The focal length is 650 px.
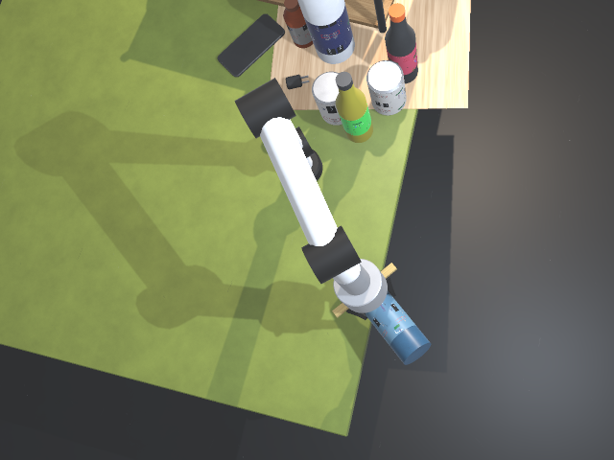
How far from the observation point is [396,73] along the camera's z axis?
1.29m

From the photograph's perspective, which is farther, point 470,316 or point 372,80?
point 470,316

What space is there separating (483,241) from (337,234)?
121.1 cm

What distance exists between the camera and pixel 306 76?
4.709 ft

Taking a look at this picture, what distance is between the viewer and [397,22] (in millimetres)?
1198

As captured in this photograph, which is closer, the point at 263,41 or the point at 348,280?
the point at 348,280

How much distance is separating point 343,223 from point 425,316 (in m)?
0.77

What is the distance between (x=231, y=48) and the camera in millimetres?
1499

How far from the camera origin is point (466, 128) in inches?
83.58

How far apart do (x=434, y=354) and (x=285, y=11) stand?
3.651 feet

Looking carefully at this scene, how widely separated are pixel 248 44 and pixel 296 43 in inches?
4.58

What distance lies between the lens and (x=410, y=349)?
3.675ft

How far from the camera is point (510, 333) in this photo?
1.93 metres

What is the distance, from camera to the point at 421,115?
216.7 cm

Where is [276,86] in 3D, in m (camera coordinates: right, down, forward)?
(-0.042, -0.198, 0.895)

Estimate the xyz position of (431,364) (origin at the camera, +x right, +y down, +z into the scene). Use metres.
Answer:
(0.375, 0.407, 1.956)

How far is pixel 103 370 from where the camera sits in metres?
1.37

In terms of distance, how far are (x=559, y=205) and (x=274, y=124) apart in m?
1.38

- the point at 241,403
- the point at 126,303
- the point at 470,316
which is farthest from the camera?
the point at 470,316

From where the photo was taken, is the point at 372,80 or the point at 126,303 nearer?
the point at 372,80

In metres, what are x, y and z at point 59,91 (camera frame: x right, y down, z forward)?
(-0.604, -0.338, 1.577)

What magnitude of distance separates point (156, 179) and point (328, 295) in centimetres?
47.9

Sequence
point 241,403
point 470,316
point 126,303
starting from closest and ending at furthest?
point 241,403 < point 126,303 < point 470,316
